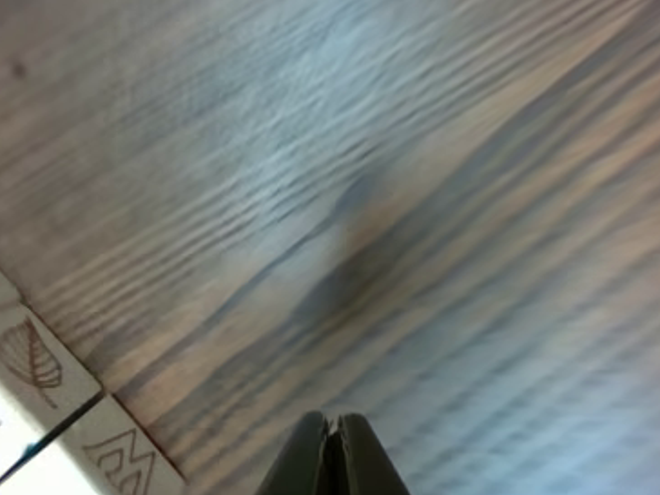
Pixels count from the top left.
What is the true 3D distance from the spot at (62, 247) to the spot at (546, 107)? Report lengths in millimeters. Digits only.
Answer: 123
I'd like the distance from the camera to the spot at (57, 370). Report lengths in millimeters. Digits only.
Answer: 141
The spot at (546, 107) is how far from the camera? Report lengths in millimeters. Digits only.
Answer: 138
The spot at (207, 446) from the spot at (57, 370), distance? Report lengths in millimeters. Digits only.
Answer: 42
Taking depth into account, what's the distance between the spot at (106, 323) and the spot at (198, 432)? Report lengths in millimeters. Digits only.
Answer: 36
